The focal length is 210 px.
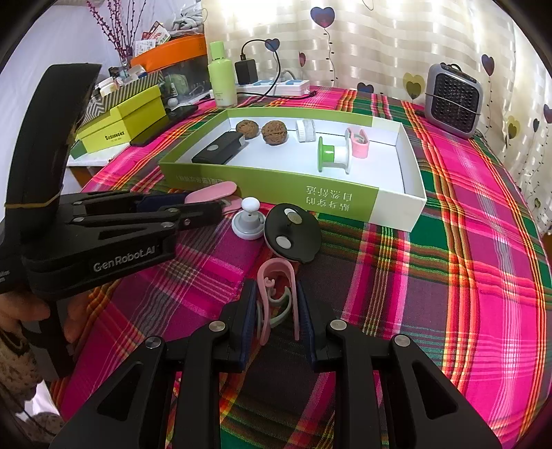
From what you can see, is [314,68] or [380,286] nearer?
[380,286]

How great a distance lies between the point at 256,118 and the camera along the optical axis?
0.26 m

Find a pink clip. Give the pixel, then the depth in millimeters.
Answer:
(277, 264), 121 millimeters

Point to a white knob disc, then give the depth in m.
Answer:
(248,221), 0.143 m

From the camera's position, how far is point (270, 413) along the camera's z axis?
81mm

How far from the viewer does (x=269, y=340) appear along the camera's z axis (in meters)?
0.11

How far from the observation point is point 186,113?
366 mm

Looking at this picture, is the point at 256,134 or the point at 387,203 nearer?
the point at 387,203

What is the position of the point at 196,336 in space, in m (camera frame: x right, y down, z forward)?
(-0.029, 0.039, 0.069)

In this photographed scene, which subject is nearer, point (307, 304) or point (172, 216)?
point (307, 304)

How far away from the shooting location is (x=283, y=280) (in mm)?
124

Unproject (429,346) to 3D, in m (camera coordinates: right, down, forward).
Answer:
(0.093, 0.069, 0.088)

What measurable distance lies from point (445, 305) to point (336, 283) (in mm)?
82

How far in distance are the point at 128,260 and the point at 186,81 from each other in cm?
63.3

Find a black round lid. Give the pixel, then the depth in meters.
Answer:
(292, 231), 0.135 meters

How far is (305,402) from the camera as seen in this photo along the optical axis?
83mm

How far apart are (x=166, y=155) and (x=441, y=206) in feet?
0.91

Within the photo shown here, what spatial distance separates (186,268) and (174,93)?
614mm

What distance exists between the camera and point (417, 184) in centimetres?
13.5

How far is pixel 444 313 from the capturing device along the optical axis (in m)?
0.10
